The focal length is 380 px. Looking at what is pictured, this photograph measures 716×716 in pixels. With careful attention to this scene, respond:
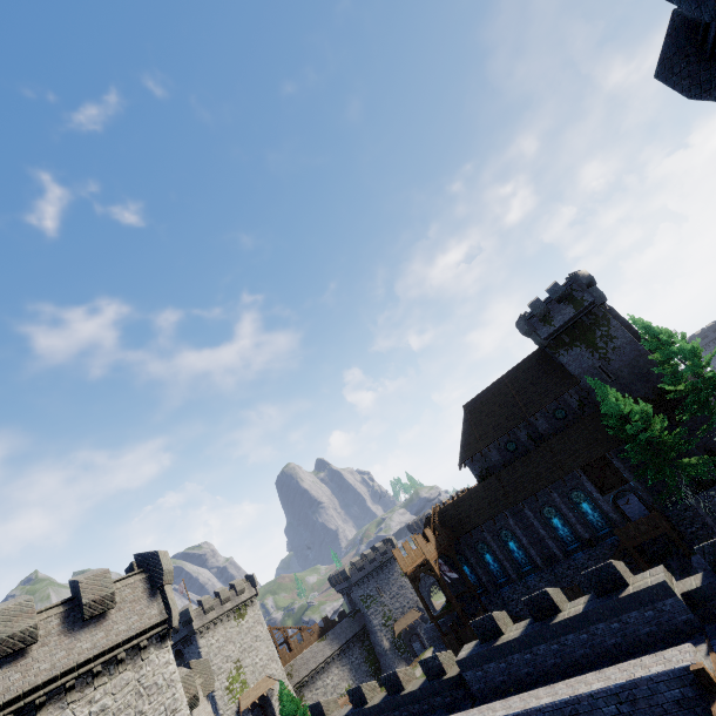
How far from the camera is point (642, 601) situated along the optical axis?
44.3ft

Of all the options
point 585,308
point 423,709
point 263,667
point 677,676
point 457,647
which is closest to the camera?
point 677,676

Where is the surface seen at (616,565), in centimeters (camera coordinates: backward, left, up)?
(-1470, -1033, -826)

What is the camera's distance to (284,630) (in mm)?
57565

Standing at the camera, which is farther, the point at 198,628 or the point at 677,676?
the point at 198,628

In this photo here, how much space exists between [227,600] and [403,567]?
102 feet

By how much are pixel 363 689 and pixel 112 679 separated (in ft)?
42.7

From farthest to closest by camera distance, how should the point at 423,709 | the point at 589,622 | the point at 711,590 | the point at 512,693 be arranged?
the point at 423,709 → the point at 512,693 → the point at 589,622 → the point at 711,590

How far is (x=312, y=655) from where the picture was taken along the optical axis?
184 feet

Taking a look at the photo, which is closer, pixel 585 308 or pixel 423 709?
pixel 423 709

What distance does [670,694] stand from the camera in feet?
33.6

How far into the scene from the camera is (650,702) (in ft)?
34.4

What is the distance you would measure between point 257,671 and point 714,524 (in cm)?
5396

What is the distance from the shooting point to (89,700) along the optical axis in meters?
16.3

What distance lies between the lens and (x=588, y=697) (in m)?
11.3

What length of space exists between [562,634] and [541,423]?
2556cm

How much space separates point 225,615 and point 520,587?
39637 millimetres

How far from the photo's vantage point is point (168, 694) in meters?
18.1

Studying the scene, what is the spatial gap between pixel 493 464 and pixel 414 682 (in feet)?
80.9

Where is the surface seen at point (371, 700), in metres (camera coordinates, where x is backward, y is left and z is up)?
(-21.08, -0.81, -19.52)

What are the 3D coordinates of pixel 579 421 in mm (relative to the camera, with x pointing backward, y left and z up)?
(-34766, -20740, -6006)

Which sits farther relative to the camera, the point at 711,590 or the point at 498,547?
the point at 498,547

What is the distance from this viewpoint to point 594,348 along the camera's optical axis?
3564cm
